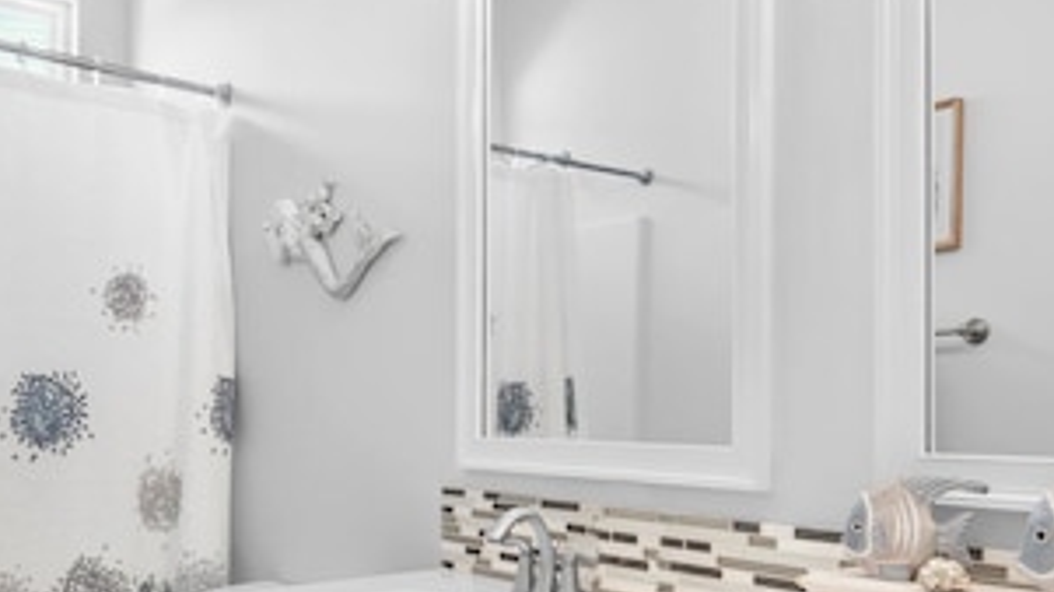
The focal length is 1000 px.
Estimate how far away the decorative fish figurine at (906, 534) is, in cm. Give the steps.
Edge pixels: (843, 548), (978, 548)
Actual size ≈ 14.8 cm
Apparent size = 978 − 843 = 135 px
Depth = focal length × actual size ÷ apparent size = 1000 × 14.8 ÷ 135 = 109.6 cm
